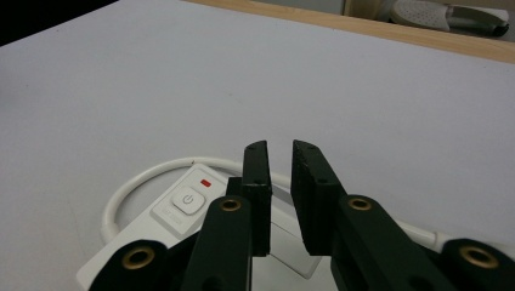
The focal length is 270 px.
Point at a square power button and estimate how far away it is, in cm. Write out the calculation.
Location: (188, 200)
Edges: (180, 208), (196, 192)
Span in pixels = sqrt((196 - 180)^2 + (208 - 192)^2) = 23 px
Real span ≈ 1.2 cm
Distance = focal length * real span / span in pixels = 270 * 1.2 / 23 = 14.1 cm
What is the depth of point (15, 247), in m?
0.161
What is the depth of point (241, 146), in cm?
20.6
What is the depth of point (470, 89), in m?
0.232
